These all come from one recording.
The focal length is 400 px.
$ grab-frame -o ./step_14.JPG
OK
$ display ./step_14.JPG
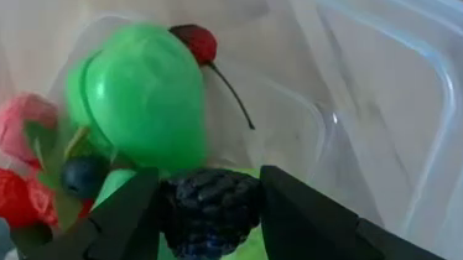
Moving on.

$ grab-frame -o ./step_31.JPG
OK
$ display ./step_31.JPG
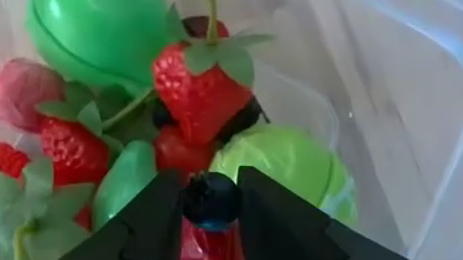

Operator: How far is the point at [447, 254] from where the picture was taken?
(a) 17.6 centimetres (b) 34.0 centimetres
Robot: (a) 17.6 centimetres
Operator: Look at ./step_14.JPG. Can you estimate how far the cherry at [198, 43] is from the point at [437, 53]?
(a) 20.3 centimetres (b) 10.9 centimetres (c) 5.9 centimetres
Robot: (b) 10.9 centimetres
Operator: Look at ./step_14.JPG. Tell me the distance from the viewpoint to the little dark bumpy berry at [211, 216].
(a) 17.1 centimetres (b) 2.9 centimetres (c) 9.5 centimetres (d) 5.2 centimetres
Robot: (c) 9.5 centimetres
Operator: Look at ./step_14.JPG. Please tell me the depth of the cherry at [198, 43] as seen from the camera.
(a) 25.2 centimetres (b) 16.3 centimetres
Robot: (b) 16.3 centimetres
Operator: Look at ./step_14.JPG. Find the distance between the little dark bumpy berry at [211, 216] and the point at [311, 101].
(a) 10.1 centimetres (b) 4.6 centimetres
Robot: (a) 10.1 centimetres
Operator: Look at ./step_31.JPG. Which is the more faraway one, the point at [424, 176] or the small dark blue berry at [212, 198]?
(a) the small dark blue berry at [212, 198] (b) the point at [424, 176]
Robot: (b) the point at [424, 176]
